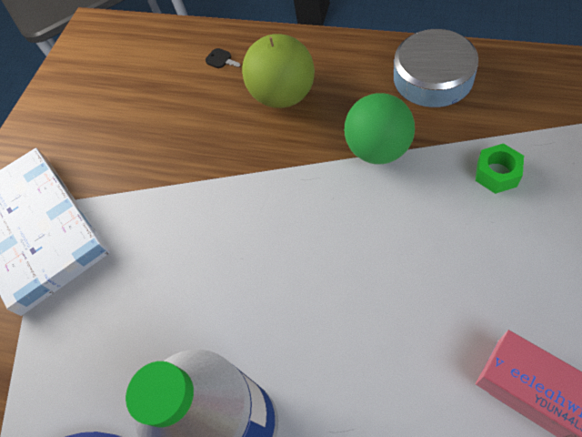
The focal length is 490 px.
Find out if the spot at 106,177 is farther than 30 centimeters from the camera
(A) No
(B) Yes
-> (B)
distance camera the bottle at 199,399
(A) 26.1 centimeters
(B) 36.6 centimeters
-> (A)
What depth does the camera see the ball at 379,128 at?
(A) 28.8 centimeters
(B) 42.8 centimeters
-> (B)
